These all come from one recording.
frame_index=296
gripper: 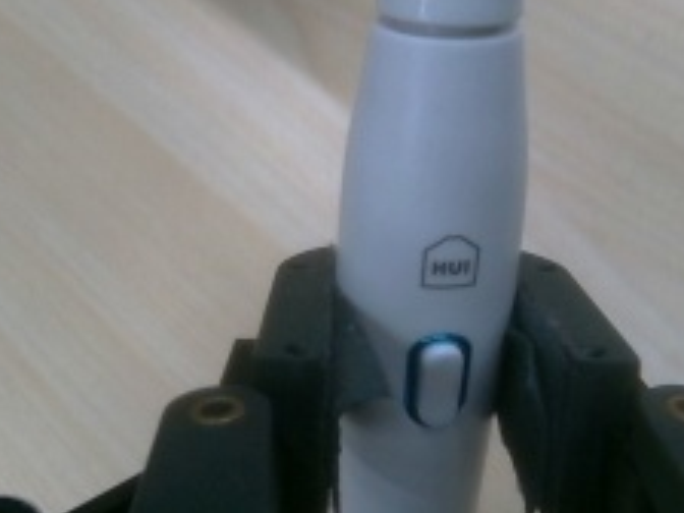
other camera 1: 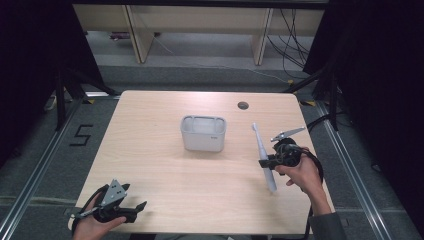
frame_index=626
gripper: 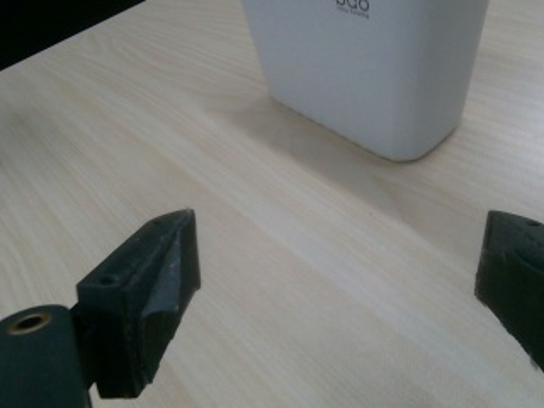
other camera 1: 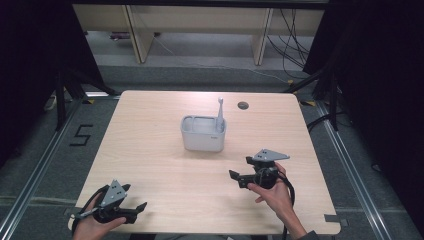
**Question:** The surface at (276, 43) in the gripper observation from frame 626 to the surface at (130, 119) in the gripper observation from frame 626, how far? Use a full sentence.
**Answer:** In the real scene, the surface at (276, 43) in the gripper observation from frame 626 and the surface at (130, 119) in the gripper observation from frame 626 are separated by 149 mm, point to point.

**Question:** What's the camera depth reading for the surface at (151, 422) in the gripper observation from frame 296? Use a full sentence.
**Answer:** The image puts the surface at (151, 422) in the gripper observation from frame 296 at a depth of 204 mm.

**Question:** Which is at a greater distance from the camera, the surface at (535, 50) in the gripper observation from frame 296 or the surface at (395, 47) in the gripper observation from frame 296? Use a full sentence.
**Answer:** Of the surface at (535, 50) in the gripper observation from frame 296 and the surface at (395, 47) in the gripper observation from frame 296, the camera is farther from the surface at (535, 50) in the gripper observation from frame 296.

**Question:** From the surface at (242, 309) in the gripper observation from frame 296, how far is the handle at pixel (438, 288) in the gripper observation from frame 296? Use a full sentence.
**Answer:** The straight-line distance between the surface at (242, 309) in the gripper observation from frame 296 and the handle at pixel (438, 288) in the gripper observation from frame 296 is 136 mm.

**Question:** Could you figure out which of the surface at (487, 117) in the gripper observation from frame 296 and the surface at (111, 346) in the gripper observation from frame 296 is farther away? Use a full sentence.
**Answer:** For the surface at (487, 117) in the gripper observation from frame 296 versus the surface at (111, 346) in the gripper observation from frame 296, the deeper object is the surface at (111, 346) in the gripper observation from frame 296.

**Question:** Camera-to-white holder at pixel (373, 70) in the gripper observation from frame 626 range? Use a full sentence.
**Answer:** The white holder at pixel (373, 70) in the gripper observation from frame 626 appears at a camera distance of 182 mm.

